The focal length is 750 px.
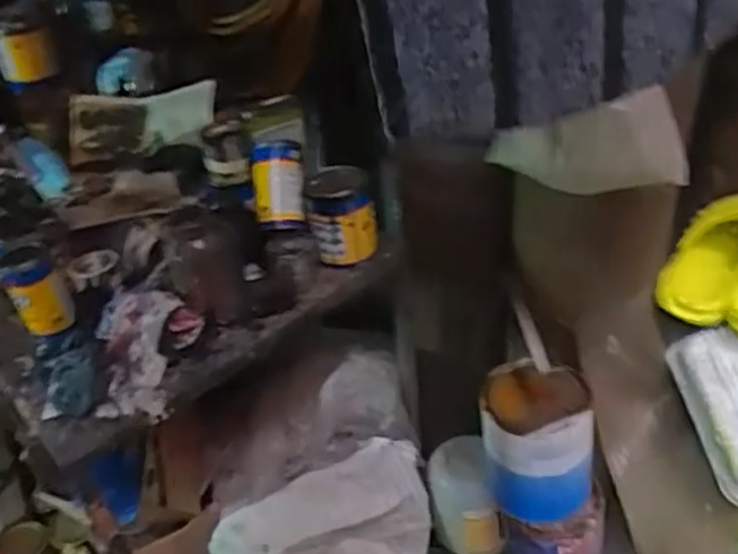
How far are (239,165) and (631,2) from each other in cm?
100.2

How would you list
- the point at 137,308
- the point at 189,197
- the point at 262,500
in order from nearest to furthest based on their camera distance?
the point at 137,308 < the point at 189,197 < the point at 262,500

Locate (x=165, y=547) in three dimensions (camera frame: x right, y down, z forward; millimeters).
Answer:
(-382, 508, 1418)

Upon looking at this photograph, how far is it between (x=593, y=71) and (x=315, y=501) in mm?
1208

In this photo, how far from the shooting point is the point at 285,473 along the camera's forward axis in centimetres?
141.7

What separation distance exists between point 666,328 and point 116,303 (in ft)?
2.631

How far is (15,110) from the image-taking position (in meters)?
1.530

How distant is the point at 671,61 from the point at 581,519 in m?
1.072

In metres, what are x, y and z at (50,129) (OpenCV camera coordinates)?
(-0.590, -0.273, 1.403)

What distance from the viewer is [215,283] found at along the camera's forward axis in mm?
1099

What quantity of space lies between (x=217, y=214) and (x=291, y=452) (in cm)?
51.5

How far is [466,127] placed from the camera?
0.241 meters

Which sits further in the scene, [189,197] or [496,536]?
[496,536]

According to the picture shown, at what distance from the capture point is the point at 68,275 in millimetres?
1147

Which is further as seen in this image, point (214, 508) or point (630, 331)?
point (214, 508)

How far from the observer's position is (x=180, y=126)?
130.6 centimetres

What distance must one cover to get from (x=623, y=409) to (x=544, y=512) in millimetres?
218

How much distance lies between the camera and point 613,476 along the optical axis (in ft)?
3.655

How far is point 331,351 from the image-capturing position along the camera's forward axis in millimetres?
1627

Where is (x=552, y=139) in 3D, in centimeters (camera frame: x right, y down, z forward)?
(20.4, -15.3, 83.4)

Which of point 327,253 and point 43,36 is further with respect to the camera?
point 43,36

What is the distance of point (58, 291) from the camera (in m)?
1.141

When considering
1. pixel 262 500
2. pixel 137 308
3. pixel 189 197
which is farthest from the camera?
pixel 262 500
